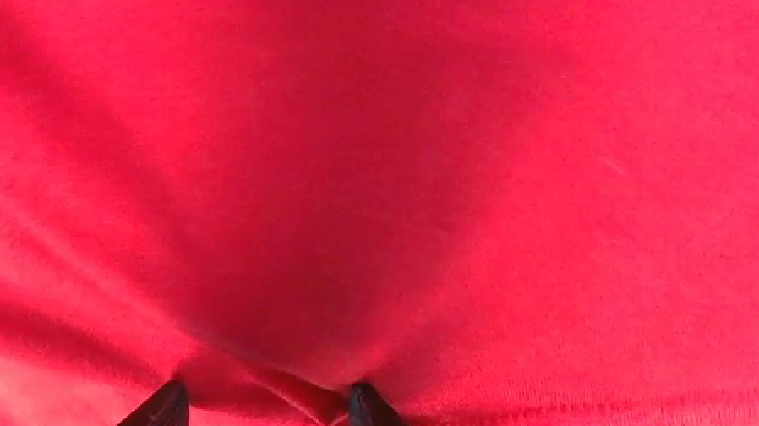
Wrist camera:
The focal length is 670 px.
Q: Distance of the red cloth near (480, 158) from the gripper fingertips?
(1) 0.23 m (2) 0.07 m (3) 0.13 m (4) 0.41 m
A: 2
